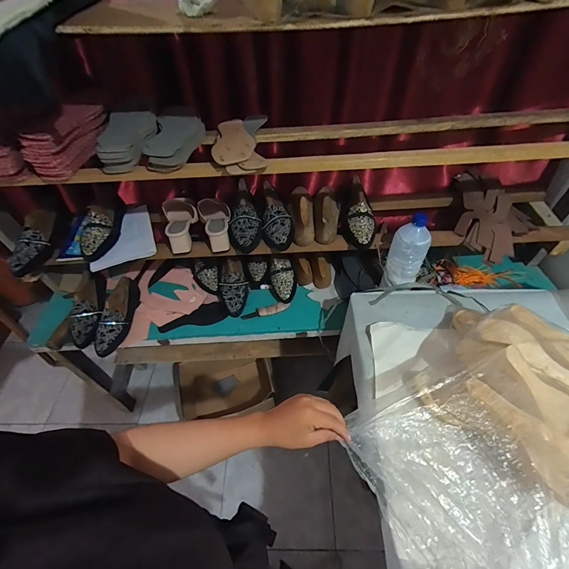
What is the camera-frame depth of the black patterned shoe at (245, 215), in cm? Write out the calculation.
Edges: (243, 178), (243, 253)
True span across the line of sight ≈ 20.9 cm
Apparent span = 253 - 178 = 75 px
Focal length ≈ 310 px
Distance from the camera = focal length · true span / apparent span = 310 · 20.9 / 75 = 86.4 cm
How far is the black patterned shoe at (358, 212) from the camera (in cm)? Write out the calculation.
Edges: (358, 176), (358, 249)
True span across the line of sight ≈ 19.8 cm
Apparent span = 249 - 176 = 73 px
Distance from the camera = focal length · true span / apparent span = 310 · 19.8 / 73 = 84.1 cm
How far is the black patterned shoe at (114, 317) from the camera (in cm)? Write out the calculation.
Edges: (130, 278), (101, 357)
True span across the line of sight ≈ 25.0 cm
Apparent span = √((130 - 101)² + (357 - 278)²) = 84 px
Distance from the camera = focal length · true span / apparent span = 310 · 25.0 / 84 = 92.3 cm
